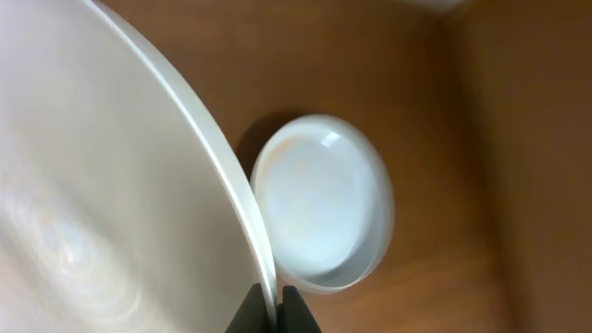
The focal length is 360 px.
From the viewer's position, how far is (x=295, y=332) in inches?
2.61

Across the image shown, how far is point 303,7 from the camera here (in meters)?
0.48

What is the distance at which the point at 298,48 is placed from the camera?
458mm

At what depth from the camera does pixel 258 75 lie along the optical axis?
409 mm

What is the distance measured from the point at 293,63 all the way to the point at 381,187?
0.632 feet

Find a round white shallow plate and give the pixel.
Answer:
(59, 195)

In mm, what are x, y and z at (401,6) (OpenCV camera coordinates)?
(181, -278, 628)

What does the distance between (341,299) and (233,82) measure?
10.73 inches

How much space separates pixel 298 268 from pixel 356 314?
0.332 ft

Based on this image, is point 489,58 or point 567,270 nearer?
point 567,270

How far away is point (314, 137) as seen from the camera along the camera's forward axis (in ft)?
1.39

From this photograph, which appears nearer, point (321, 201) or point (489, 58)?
point (321, 201)

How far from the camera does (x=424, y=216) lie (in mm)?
528

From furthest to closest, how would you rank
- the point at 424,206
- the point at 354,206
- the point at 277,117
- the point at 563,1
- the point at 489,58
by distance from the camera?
1. the point at 489,58
2. the point at 563,1
3. the point at 424,206
4. the point at 354,206
5. the point at 277,117

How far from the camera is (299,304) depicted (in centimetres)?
7.9

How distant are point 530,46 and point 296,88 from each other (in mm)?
435

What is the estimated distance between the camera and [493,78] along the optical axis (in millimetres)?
653

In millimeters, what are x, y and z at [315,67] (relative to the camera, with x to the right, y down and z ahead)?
(24, -130, 468)
